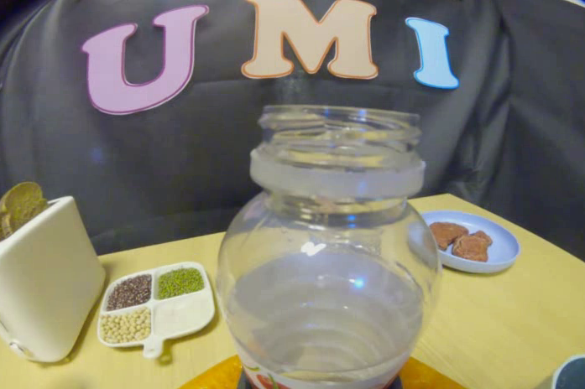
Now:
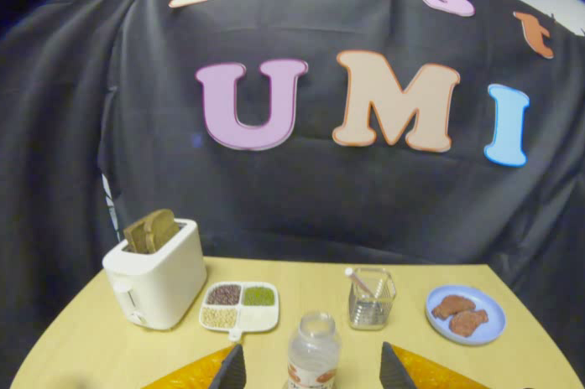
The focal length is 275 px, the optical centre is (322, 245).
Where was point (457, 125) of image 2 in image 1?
[380, 54]
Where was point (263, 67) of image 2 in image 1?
[157, 19]
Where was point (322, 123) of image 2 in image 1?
[227, 62]
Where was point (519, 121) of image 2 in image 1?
[443, 47]
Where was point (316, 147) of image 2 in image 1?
[223, 92]
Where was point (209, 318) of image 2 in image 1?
[112, 330]
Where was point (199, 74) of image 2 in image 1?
[86, 44]
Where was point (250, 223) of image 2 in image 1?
[155, 202]
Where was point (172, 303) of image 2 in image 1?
[50, 314]
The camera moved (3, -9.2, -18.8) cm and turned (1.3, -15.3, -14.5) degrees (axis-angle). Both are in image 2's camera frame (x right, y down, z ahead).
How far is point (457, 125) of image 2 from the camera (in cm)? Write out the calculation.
In image 1: (380, 54)
Lens distortion: too large to triangulate
Depth: about 65.4 cm
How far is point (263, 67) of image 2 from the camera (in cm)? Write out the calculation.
In image 1: (157, 19)
Lens distortion: too large to triangulate
Depth: about 56.0 cm
